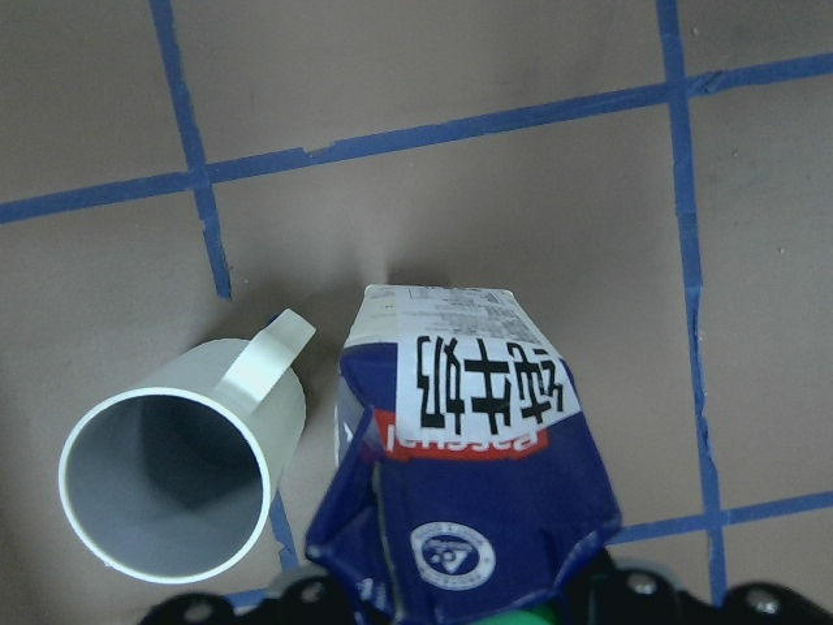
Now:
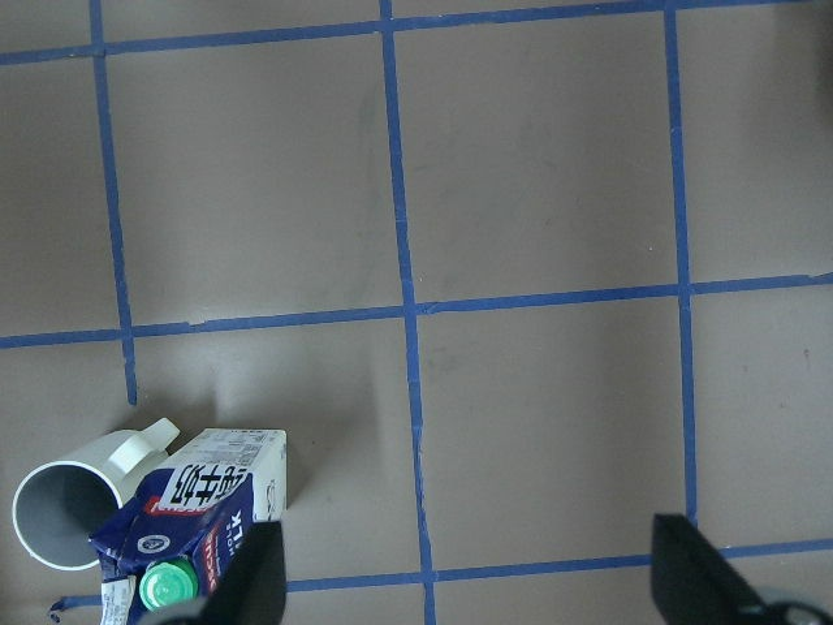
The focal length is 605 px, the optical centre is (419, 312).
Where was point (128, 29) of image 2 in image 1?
out of view
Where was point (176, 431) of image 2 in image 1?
[310, 329]
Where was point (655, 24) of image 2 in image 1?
out of view
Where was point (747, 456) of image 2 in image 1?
out of view
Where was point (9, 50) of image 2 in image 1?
out of view
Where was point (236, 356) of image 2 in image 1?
[388, 198]
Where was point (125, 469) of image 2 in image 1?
[255, 394]
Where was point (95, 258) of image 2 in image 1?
[131, 49]
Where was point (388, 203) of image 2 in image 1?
out of view
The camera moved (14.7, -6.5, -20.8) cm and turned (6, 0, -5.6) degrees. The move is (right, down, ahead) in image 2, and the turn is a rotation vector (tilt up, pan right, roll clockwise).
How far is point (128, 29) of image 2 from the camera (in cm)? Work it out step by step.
Match in image 1: out of view, so can't triangulate
Depth by eye ≈ 50.6 cm
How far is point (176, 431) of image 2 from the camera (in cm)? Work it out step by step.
Match in image 1: (310, 329)
Lens distortion: small
Without the rotation = (310, 329) rotated by (-6, 0, 5.6) degrees = (305, 382)
Parallax in x = 305 − 176 = 129 px
Pixels from centre = 305 − 419 = -114 px
Depth = (focal length × move right − pixels from centre × move ahead) ÷ parallax = (605 × 14.7 − (-114) × (-20.8)) ÷ 129 = (8893.5 − 2371.2) ÷ 129 = 6522.3 ÷ 129 = 50.6 cm
